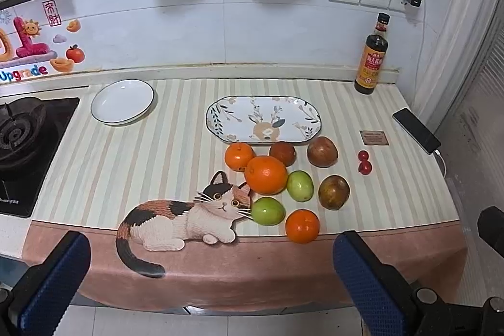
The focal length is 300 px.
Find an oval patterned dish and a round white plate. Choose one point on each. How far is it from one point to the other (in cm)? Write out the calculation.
Oval patterned dish: pixel (233, 119), depth ≈ 71.2 cm
Round white plate: pixel (126, 99), depth ≈ 78.4 cm
Gap in the image plane ≈ 29.3 cm
Depth gap = 78.4 - 71.2 = 7.2 cm
Distance = √(gap in the image plane² + depth gap²) = √(29.3² + 7.2²) = 30.2 cm
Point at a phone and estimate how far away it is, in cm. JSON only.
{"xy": [410, 124], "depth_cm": 67.5}
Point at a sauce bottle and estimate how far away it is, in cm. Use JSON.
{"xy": [376, 47], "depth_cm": 65.4}
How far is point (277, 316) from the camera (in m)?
1.066
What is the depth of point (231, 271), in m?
0.484
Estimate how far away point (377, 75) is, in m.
0.717
